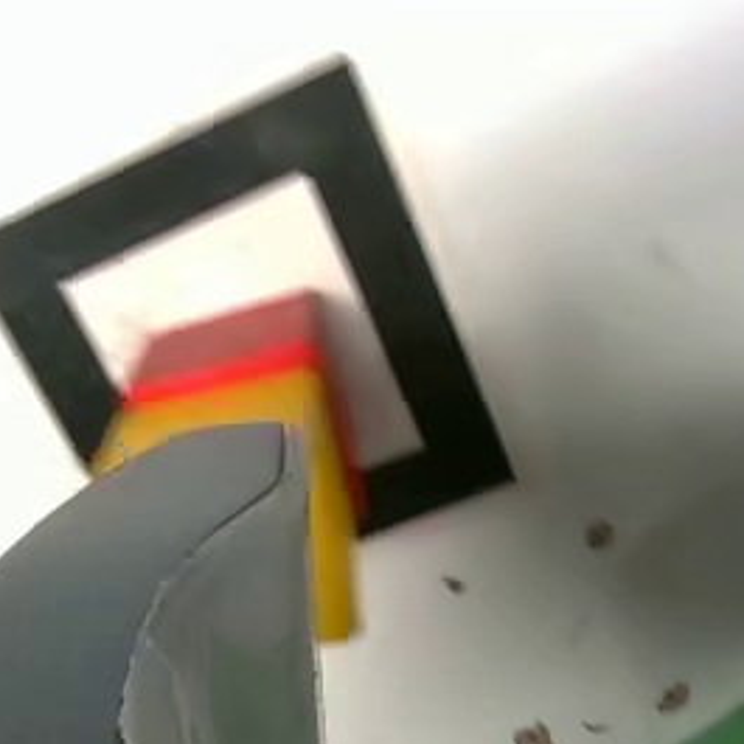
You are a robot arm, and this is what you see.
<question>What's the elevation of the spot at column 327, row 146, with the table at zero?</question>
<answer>0 millimetres.</answer>
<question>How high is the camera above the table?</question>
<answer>251 millimetres.</answer>
